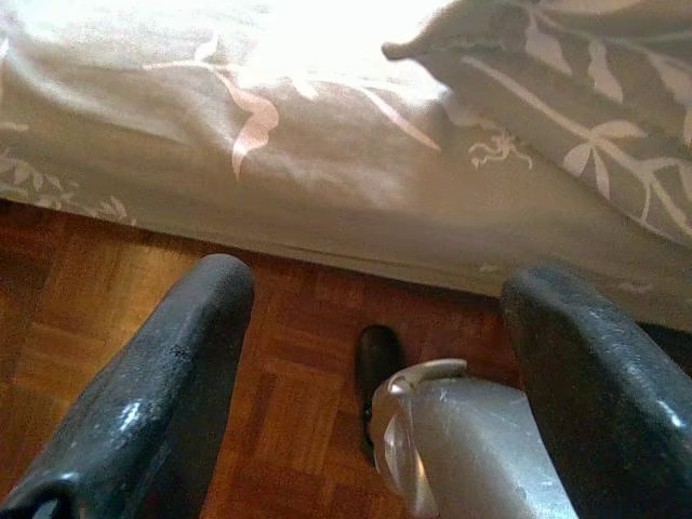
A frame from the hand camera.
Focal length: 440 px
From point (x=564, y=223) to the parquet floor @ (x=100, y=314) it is 71.6 cm.
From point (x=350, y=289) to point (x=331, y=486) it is 30.5 cm.
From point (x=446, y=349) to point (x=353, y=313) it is 15.8 cm.
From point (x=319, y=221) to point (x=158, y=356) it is 26.5 cm.
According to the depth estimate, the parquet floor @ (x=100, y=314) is 72.1 cm from the camera.
